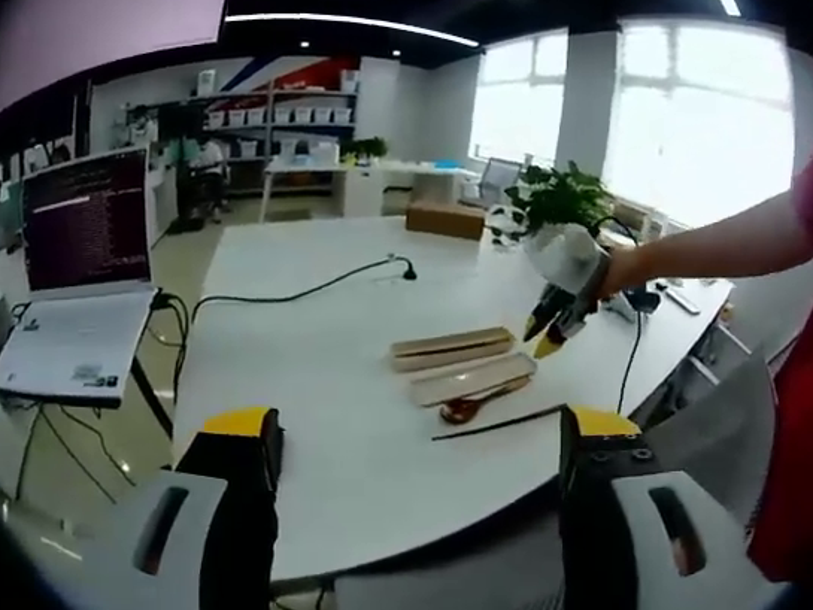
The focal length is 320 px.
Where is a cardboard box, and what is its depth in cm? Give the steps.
Pixel: (451, 219)
Edge pixels: (406, 213), (483, 225)
Span in the image = √((483 − 406)² + (225 − 213)²) = 78 px
Real span ≈ 30.3 cm
Distance = focal length × real span / span in the image = 320 × 30.3 / 78 = 124.3 cm
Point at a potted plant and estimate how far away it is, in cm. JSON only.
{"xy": [551, 197], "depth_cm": 114.2}
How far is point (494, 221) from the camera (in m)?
1.23
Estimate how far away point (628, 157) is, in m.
2.50
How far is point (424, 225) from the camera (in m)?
1.23
